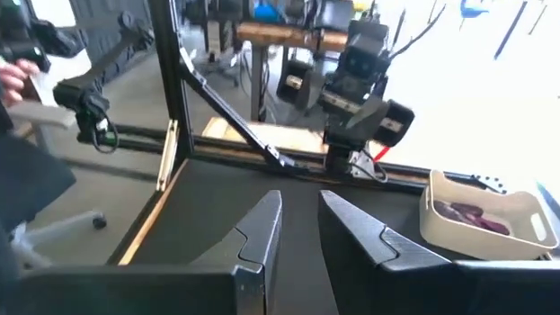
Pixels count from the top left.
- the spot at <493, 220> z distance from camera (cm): 60.8
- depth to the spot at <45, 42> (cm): 62.5
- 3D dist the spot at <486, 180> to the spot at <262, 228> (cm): 82.2
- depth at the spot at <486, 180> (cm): 71.6
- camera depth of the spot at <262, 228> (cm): 7.6
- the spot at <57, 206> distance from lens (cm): 150.2
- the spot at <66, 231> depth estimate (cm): 131.6
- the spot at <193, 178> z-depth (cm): 67.5
